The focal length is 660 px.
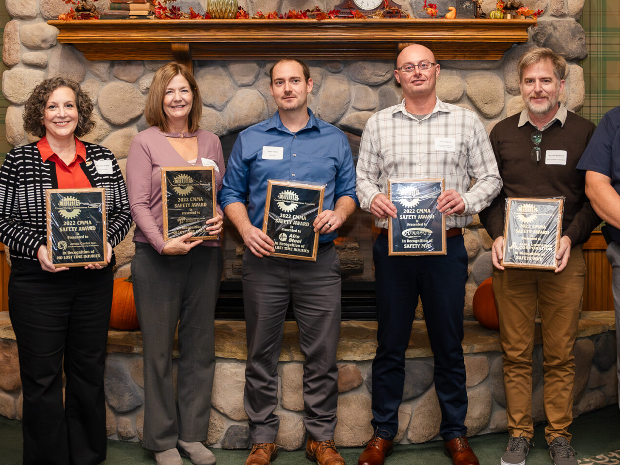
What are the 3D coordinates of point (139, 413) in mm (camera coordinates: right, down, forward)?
(-800, 850, 3282)

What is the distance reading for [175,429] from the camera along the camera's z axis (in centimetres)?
297

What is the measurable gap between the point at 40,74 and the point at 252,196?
181 cm

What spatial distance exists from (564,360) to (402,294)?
0.75 metres

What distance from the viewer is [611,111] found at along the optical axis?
8.17 ft

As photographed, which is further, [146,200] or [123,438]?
[123,438]

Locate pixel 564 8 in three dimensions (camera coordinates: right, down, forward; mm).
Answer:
(1477, -1298, 3654)

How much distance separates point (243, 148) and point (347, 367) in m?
1.12

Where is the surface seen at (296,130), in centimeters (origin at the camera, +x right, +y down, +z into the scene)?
(-6, -44, 283)

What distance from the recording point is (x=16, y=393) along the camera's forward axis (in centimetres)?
356

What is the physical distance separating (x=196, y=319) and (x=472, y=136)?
1.41 metres

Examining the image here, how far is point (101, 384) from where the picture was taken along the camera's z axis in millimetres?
2825

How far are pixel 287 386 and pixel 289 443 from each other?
0.84ft

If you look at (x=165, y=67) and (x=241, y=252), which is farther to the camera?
(x=241, y=252)

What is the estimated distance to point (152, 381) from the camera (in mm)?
2889

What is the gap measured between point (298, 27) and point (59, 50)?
142cm

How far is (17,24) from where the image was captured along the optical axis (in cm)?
383

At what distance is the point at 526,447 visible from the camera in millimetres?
2838

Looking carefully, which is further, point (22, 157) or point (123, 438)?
point (123, 438)

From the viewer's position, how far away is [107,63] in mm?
3844

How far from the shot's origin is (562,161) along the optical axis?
267cm
